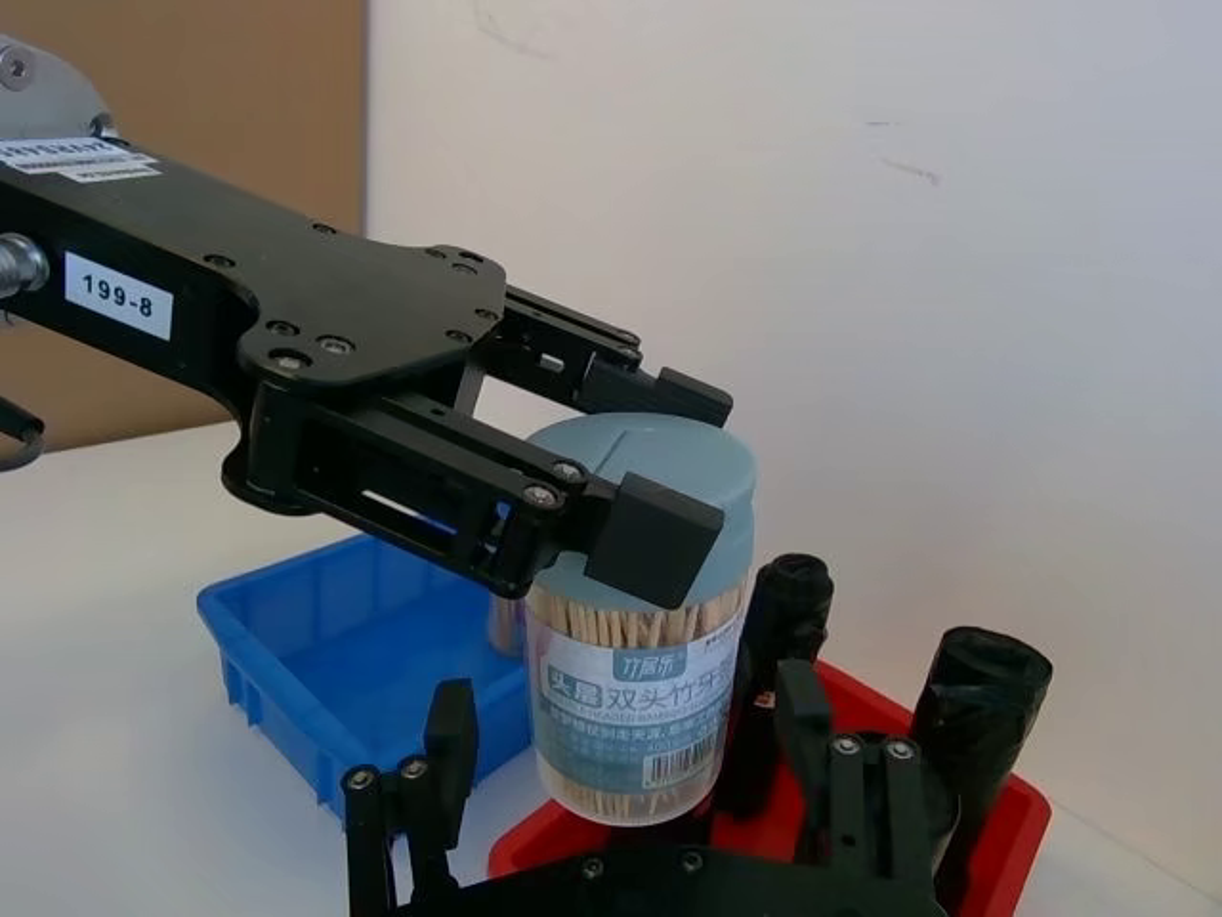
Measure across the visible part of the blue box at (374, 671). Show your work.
Physical size ≈ 16.4 cm
Edges: (246, 715), (485, 635)
Size in the image = √((485 − 246)² + (715 − 635)²) = 252 px
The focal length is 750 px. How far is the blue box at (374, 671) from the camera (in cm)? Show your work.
Distance = focal length × physical size / size in the image = 750 × 16.4 / 252 = 48.8 cm
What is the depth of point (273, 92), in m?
0.703
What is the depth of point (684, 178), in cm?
55.1
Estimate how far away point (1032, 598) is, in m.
0.458
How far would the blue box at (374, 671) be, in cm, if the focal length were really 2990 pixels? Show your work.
Distance = focal length × physical size / size in the image = 2990 × 16.4 / 252 = 194.6 cm
